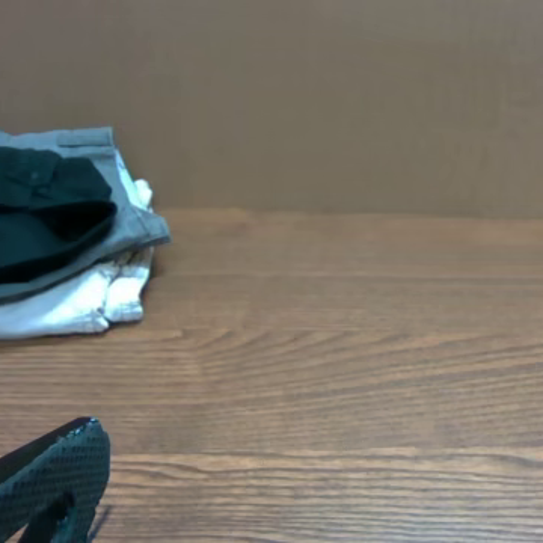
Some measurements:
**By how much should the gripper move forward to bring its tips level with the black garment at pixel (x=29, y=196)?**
approximately 28.9 centimeters

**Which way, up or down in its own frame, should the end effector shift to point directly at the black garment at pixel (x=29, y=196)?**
down

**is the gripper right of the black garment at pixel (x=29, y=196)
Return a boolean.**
true

